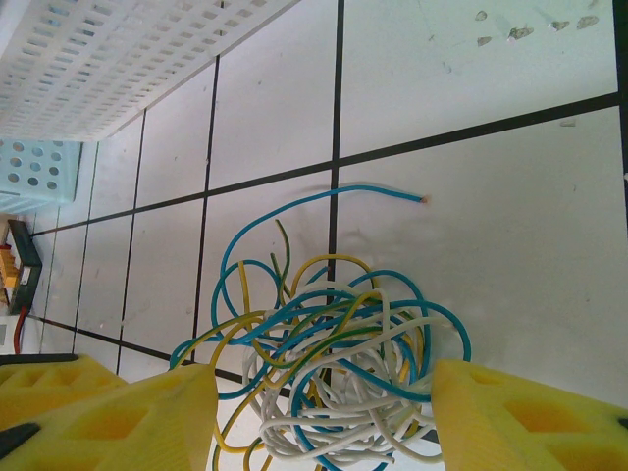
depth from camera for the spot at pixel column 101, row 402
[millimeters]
Around 71 millimeters.
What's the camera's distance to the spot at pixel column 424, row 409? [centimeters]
It's about 13 centimeters away.
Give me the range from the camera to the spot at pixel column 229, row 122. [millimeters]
227 millimeters from the camera.
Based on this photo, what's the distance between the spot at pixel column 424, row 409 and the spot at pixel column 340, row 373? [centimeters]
About 4 centimeters.
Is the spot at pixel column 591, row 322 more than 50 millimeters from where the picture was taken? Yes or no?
Yes.
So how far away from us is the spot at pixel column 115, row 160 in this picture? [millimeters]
Its depth is about 340 millimeters.
